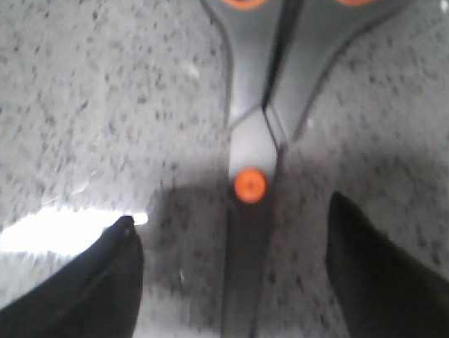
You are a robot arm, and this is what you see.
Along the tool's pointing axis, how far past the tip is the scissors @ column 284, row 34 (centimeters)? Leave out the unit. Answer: 3.8
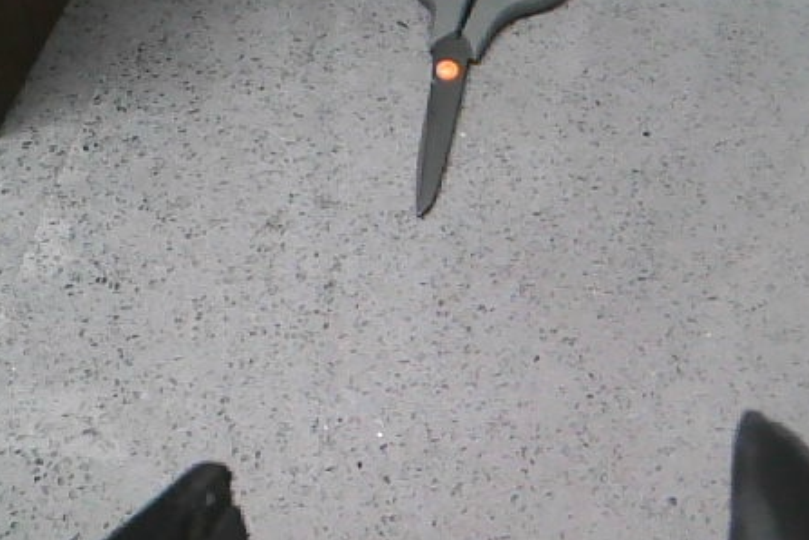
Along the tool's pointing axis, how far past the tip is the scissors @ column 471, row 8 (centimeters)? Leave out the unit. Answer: 34.9
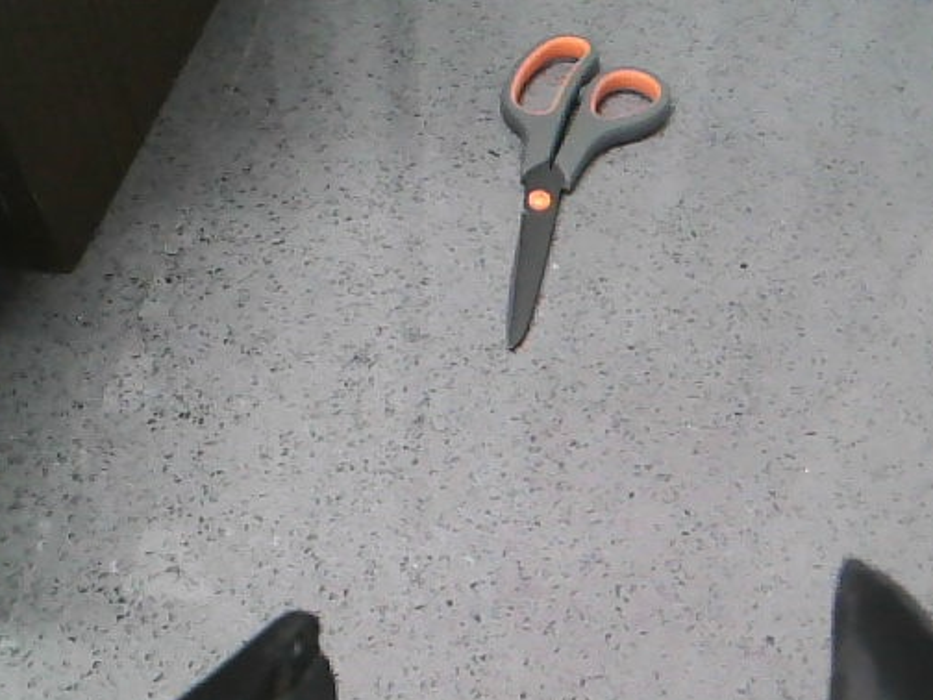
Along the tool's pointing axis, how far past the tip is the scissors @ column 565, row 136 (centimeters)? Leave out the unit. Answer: 34.9
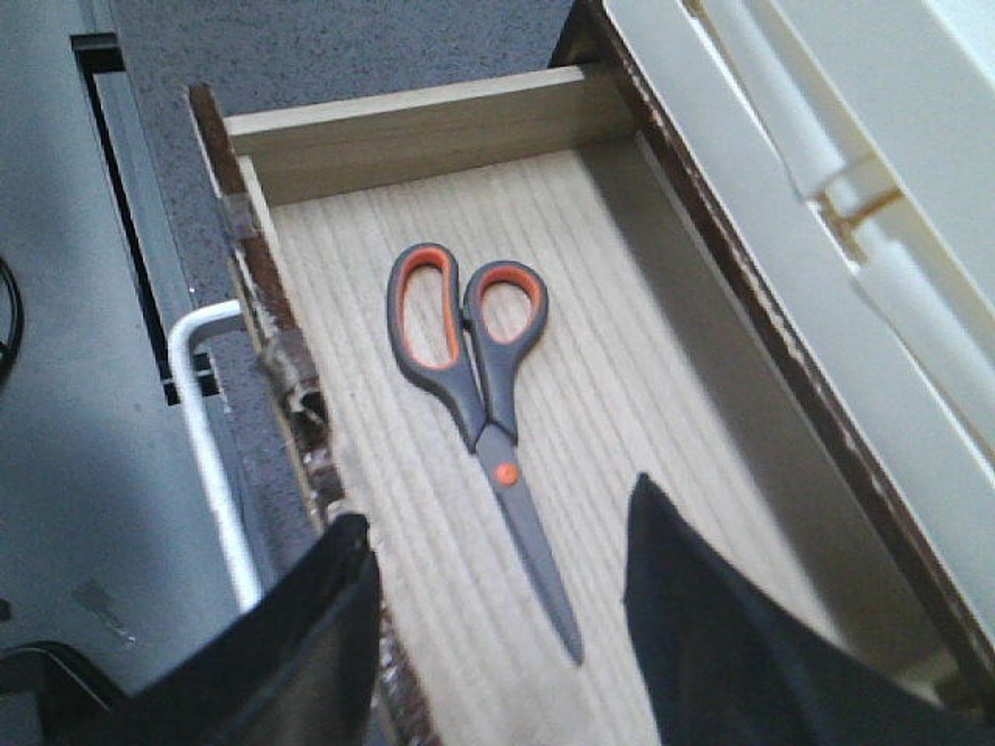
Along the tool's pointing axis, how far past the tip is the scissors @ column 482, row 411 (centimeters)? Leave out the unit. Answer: 20.3
